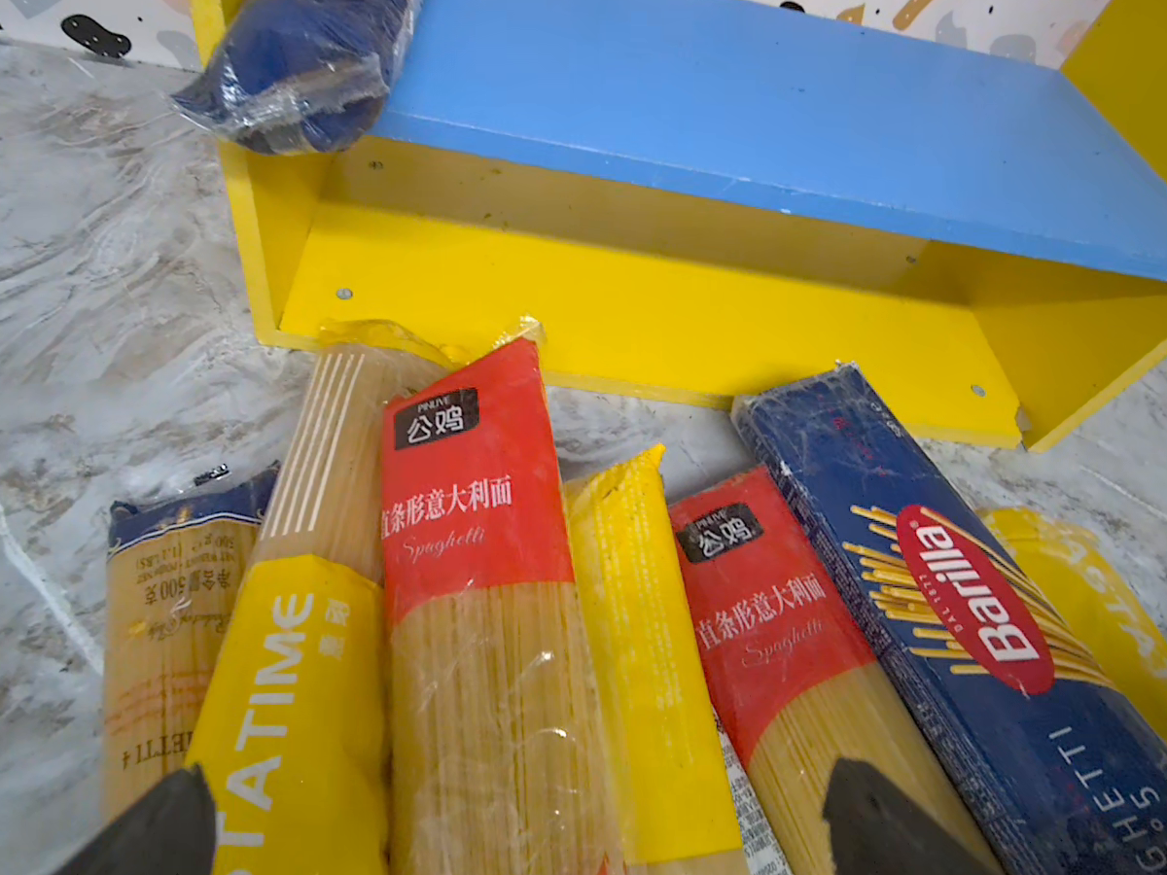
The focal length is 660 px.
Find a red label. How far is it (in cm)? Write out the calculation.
Position in the image: (981, 612)
Endpoints: (943, 623), (1005, 579)
Apparent span = √((1005 − 943)² + (623 − 579)²) = 76 px
Physical span ≈ 3.2 cm
Depth = focal length × physical span ÷ apparent span = 660 × 3.2 ÷ 76 = 27.8 cm
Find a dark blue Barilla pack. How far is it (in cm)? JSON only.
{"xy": [1105, 830], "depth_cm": 22.6}
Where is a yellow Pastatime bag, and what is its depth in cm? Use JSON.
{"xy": [288, 753], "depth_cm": 21.2}
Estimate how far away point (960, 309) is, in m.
0.495
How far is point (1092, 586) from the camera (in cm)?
31.2
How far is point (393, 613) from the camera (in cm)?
25.1
